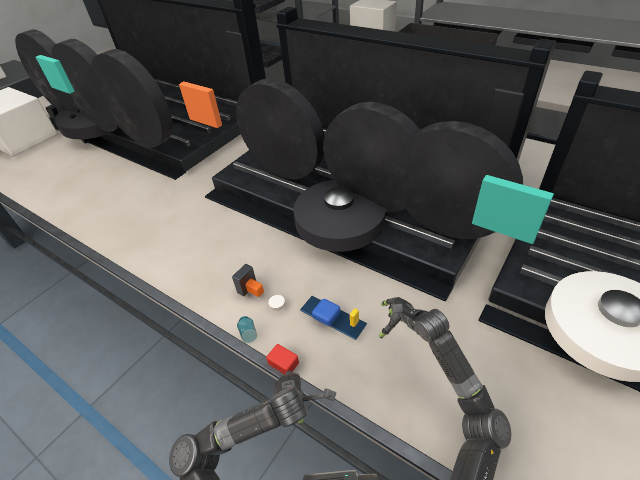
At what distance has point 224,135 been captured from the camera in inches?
93.02

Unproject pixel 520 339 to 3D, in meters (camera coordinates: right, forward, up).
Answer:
(0.668, 1.372, -0.331)

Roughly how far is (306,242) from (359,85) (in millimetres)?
829

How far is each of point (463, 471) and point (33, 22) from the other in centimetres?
582.8

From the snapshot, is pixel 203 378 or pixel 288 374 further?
pixel 203 378

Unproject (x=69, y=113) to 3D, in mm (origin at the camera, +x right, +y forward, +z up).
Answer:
(-1492, 2453, 753)

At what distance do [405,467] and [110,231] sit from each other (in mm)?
1743

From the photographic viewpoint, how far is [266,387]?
87.14 inches

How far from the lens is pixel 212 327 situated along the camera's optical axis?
4.871 feet

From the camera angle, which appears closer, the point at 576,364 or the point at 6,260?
the point at 576,364

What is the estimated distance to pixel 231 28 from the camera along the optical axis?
2270 mm

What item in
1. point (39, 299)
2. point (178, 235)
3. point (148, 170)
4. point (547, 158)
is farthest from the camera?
point (39, 299)

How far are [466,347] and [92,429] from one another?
1.917 meters

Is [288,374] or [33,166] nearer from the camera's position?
[288,374]

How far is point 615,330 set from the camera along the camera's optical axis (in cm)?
118.7

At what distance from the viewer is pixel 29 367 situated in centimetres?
240.2

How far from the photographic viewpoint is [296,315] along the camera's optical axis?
1.503m

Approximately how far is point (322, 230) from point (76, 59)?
5.150 ft

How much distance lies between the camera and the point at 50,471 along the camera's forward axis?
1982mm

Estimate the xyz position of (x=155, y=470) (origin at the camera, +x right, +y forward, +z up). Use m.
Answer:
(-0.778, 1.948, -1.090)

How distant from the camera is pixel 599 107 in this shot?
56.79 inches

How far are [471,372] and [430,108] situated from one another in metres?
1.219

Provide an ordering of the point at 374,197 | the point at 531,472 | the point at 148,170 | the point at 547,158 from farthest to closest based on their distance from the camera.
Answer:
the point at 148,170, the point at 547,158, the point at 374,197, the point at 531,472
